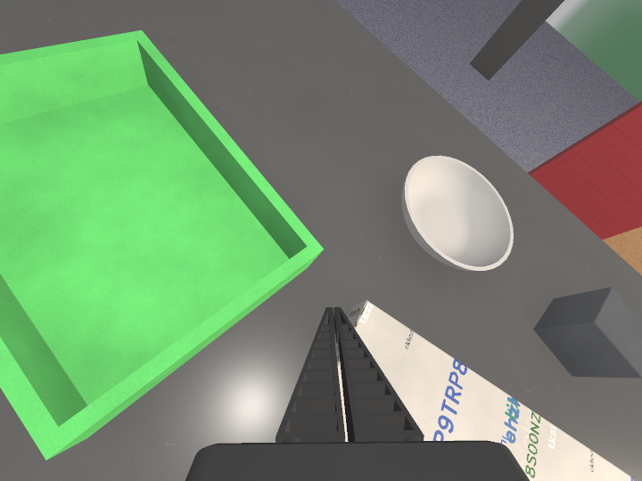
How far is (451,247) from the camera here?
9.27 inches

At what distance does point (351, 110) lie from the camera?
0.878 feet

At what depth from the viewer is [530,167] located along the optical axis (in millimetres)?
1945

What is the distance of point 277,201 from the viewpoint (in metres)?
0.165

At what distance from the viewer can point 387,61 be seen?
31.6 cm

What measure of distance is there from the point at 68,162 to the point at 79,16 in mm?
133

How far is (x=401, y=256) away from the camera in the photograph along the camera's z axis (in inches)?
8.71

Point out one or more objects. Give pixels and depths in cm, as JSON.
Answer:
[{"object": "tray", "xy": [121, 232], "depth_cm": 16.4}, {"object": "bowl", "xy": [456, 214], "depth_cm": 25.2}, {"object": "cube", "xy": [594, 334], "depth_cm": 19.9}]

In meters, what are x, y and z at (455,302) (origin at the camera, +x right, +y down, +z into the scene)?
(0.102, 0.047, 0.220)

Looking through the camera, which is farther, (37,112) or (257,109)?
(257,109)

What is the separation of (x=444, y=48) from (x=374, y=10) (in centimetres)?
60.3

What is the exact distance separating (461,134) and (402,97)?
74 mm

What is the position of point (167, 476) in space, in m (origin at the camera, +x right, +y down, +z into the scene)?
(-0.070, 0.108, 0.133)

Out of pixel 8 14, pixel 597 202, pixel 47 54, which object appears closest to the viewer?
pixel 47 54

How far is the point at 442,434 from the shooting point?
15.7 centimetres

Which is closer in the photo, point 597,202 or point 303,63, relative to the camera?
point 303,63

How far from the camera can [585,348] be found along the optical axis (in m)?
0.209

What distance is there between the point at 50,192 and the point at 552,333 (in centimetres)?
34.7
